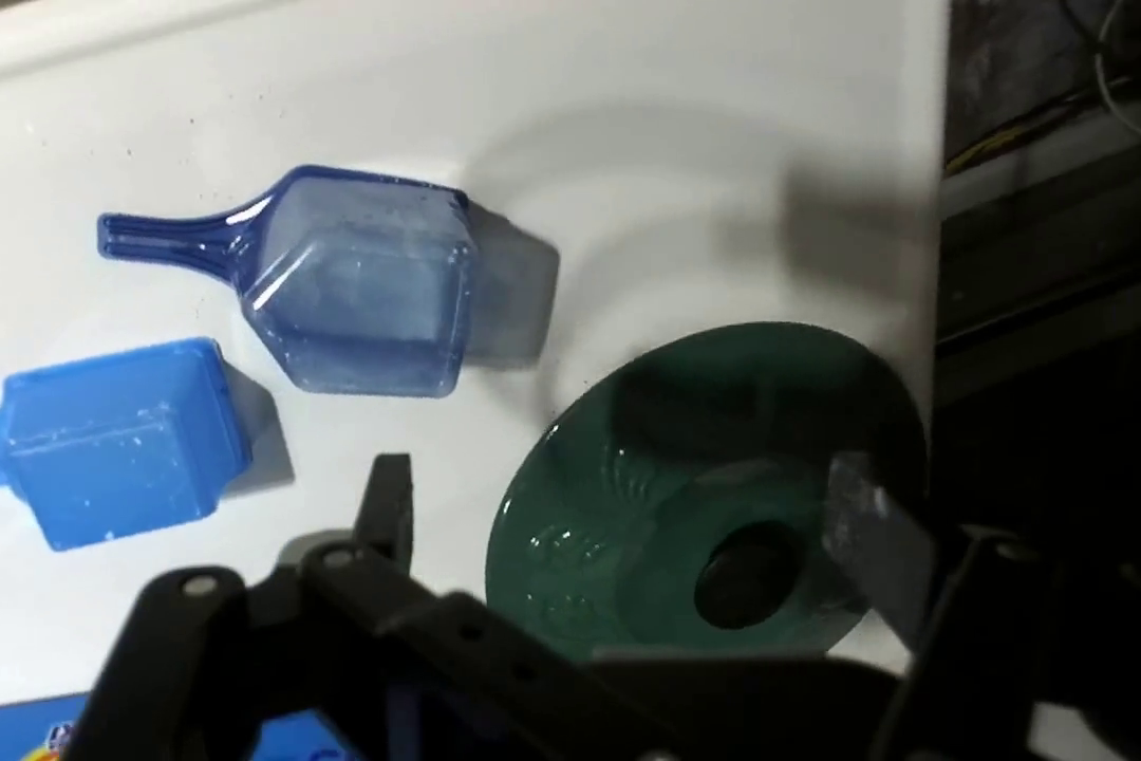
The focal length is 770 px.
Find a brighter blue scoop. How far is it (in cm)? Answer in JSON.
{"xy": [109, 440], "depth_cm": 25.9}
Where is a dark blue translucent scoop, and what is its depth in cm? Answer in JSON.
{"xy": [343, 252], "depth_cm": 22.9}
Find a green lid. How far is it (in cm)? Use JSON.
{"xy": [654, 545], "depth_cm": 36.9}
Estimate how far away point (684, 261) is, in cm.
33.1
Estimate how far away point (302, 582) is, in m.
0.111
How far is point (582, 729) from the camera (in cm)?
7.3
